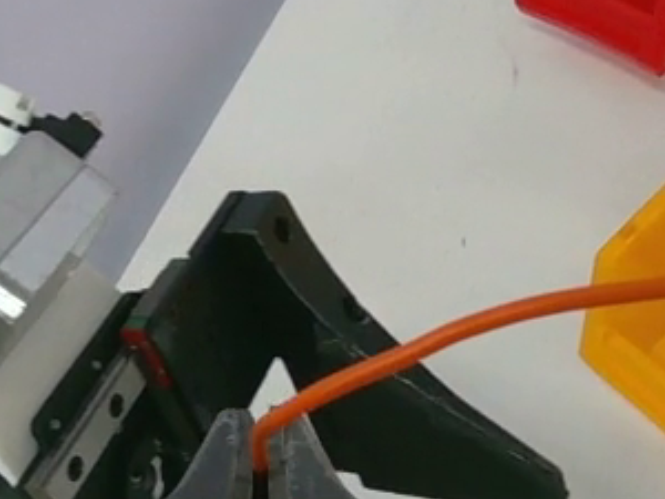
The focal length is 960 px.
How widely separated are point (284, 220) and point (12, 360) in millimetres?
88

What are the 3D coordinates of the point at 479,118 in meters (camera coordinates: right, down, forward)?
(0.089, -0.084, 0.622)

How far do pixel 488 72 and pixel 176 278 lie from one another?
0.435 meters

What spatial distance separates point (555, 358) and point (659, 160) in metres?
0.122

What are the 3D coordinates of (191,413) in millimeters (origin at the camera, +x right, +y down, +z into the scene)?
(-39, 43, 245)

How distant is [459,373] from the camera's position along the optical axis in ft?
1.782

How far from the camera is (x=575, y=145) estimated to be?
57.0cm

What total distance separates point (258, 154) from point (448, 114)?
0.552ft

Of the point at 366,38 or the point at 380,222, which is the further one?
the point at 366,38

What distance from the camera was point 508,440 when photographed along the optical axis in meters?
0.270

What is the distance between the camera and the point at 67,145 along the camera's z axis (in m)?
0.201

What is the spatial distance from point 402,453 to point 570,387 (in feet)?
0.800

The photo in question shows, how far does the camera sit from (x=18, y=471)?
21.0 cm

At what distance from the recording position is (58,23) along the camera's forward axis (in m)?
0.751

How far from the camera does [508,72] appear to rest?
0.626 metres

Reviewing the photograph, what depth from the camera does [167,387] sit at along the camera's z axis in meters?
0.239

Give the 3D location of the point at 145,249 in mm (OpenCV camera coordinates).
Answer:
(-160, -1, 778)

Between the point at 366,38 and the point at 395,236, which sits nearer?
the point at 395,236

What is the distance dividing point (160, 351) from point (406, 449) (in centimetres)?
8.5

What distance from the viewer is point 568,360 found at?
1.669 feet
